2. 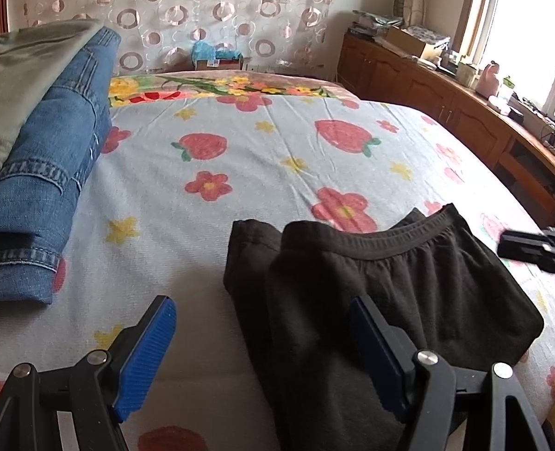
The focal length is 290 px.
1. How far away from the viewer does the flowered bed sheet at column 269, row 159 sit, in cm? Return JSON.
{"estimate_cm": 25.6}
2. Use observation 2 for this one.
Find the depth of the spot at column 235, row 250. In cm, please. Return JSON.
{"estimate_cm": 15.4}
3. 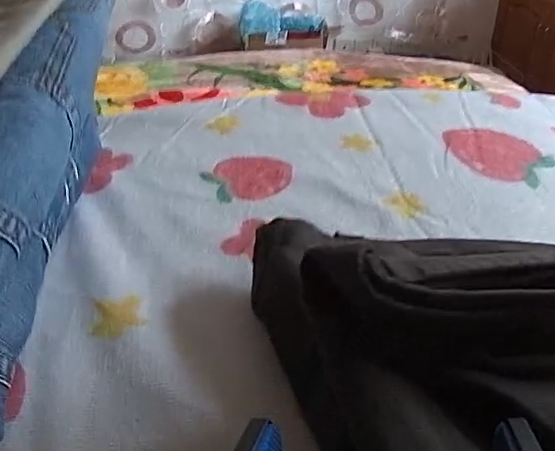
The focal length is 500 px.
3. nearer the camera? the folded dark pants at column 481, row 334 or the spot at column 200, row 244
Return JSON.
{"estimate": "folded dark pants at column 481, row 334"}
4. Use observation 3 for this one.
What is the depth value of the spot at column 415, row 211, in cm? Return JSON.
{"estimate_cm": 25.7}
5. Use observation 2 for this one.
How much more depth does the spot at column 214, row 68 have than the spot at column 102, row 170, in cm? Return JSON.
{"estimate_cm": 134.9}
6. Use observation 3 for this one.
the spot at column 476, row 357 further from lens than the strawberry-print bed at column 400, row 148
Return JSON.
{"estimate": false}
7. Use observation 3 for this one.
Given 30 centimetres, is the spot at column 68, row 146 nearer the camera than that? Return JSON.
{"estimate": true}
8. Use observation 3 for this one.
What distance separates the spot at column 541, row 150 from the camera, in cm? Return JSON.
{"estimate_cm": 32.6}
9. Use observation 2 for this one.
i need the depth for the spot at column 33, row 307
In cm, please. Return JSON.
{"estimate_cm": 12.0}
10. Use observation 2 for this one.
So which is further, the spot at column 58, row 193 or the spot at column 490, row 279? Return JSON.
{"estimate": "spot at column 490, row 279"}
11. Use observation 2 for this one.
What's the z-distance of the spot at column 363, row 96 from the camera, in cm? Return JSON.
{"estimate_cm": 187.2}
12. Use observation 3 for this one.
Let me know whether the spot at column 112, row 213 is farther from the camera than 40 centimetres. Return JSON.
{"estimate": false}
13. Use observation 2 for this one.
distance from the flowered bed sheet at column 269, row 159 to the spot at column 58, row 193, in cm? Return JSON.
{"estimate_cm": 17.8}
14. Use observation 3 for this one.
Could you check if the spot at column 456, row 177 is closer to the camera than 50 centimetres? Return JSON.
{"estimate": true}
